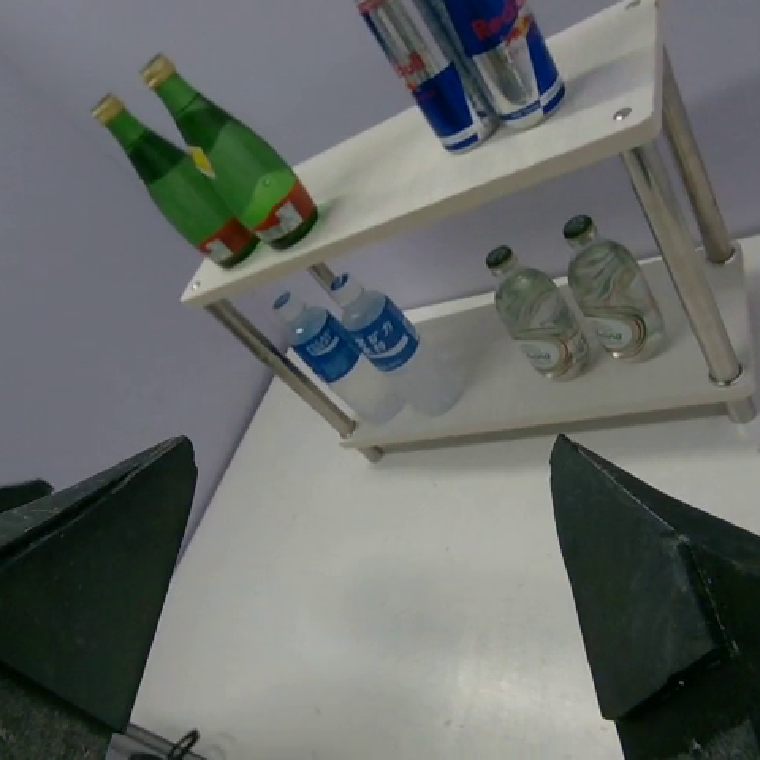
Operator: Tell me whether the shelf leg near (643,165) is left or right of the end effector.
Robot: For alignment with the shelf leg near (643,165), the direction of travel is right.
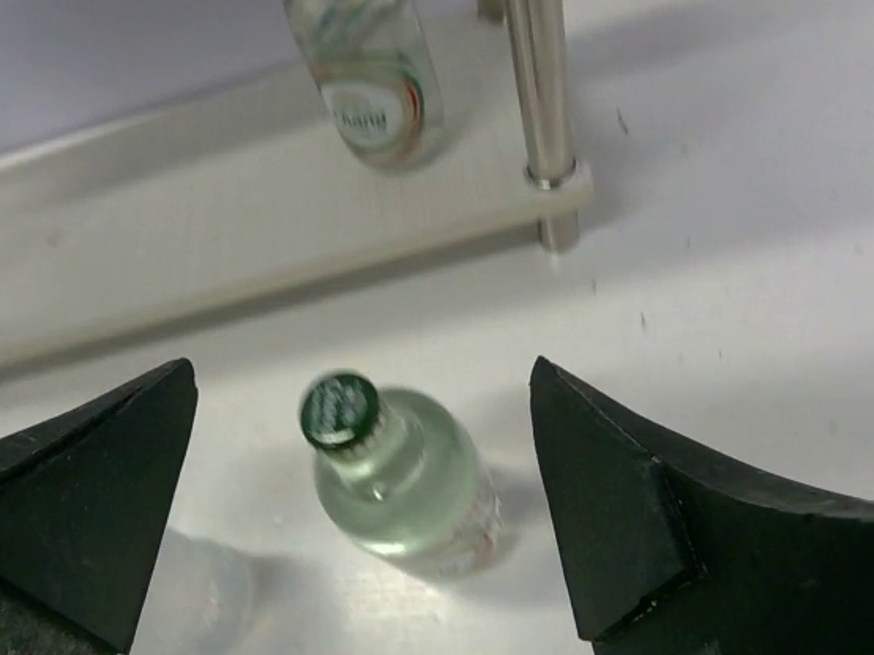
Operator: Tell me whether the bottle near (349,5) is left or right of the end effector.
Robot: For alignment with the bottle near (349,5), the direction of travel is left.
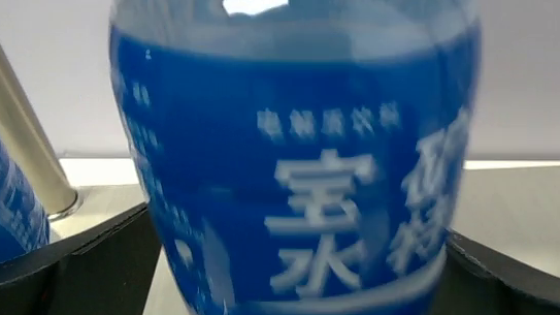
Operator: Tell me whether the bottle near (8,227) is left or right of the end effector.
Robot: For alignment with the bottle near (8,227), the direction of travel is left.
